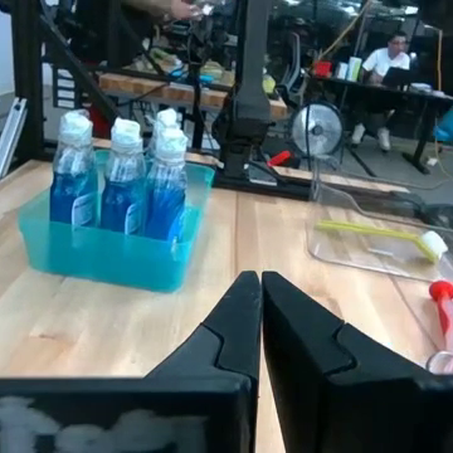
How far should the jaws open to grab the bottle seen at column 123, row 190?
About 0.037 m across.
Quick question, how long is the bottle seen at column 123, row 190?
Roughly 0.112 m.
